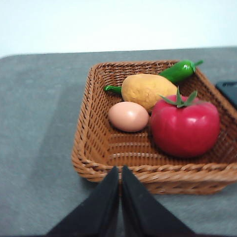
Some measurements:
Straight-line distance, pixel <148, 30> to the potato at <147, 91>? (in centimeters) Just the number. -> 41.2
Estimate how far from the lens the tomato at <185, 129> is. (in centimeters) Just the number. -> 24.4
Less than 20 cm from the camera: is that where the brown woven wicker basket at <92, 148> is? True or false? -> False.
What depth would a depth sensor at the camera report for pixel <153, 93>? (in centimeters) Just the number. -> 33.7
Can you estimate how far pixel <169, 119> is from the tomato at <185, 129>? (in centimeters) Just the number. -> 2.1
